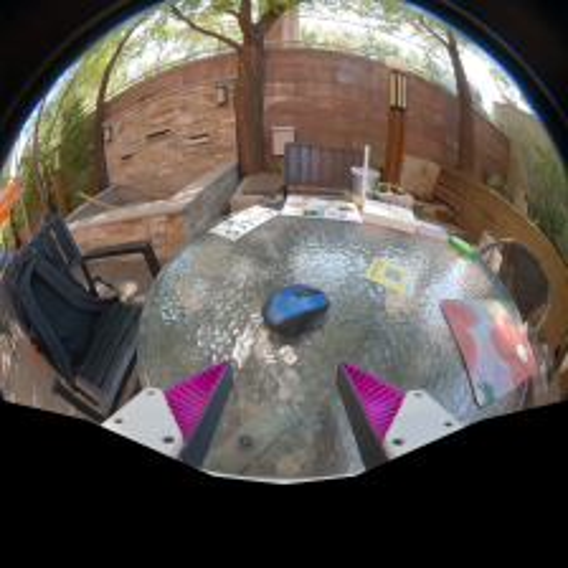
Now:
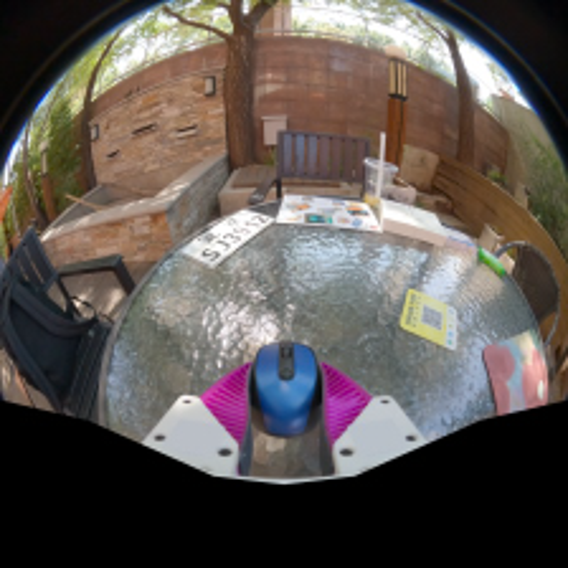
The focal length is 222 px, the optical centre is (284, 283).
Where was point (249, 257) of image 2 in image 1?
[261, 238]
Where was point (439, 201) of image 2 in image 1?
[440, 210]
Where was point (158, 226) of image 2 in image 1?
[173, 226]
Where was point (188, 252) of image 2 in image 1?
[214, 231]
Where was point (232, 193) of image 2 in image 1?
[241, 199]
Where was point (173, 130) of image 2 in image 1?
[186, 137]
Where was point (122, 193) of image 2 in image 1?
[135, 196]
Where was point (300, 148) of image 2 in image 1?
[304, 158]
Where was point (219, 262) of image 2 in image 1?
[238, 237]
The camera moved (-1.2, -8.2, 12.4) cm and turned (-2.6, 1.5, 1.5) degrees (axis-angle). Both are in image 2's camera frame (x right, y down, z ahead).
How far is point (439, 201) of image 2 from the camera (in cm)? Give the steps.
In image 1: (440, 210)
Lens distortion: too large to triangulate
Estimated depth: about 243.2 cm
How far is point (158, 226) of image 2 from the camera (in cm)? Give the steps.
In image 1: (173, 226)
Lens distortion: too large to triangulate
Estimated depth: about 134.4 cm
